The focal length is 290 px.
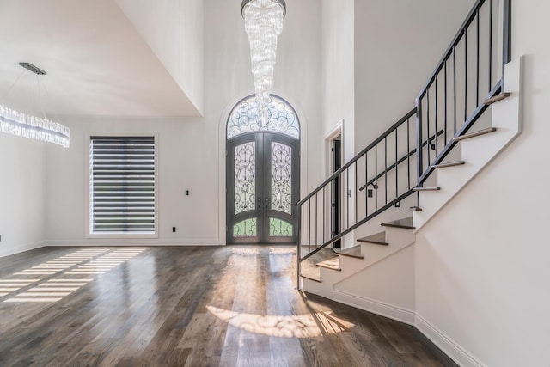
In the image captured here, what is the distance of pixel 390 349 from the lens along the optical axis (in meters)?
2.23

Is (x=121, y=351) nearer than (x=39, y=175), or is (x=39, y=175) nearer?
(x=121, y=351)

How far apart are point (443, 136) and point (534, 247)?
99.3 inches

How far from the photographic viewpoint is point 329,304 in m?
3.08

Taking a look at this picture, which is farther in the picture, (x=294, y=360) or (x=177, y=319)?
(x=177, y=319)

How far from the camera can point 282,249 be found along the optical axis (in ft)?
19.2

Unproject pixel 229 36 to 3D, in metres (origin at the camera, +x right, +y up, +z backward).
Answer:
(-0.99, 3.15, -6.26)

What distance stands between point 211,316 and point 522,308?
2367 mm

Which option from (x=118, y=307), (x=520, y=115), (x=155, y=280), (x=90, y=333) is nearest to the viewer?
(x=520, y=115)

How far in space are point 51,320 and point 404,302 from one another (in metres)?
3.28

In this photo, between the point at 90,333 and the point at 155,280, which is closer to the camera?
the point at 90,333

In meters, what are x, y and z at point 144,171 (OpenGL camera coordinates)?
(-2.79, 0.26, -6.25)

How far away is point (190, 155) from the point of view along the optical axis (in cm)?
621

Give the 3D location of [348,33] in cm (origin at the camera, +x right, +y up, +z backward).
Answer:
(110, 224, -436)

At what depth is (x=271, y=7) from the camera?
12.0 feet

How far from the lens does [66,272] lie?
13.9 ft

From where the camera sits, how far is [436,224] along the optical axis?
92.9 inches

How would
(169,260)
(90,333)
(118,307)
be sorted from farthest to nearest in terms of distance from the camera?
(169,260) → (118,307) → (90,333)

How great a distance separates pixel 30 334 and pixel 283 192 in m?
4.61

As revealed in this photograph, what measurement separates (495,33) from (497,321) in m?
3.57

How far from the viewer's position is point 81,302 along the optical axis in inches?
124

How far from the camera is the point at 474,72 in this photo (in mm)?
3668

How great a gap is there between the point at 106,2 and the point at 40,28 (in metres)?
0.96
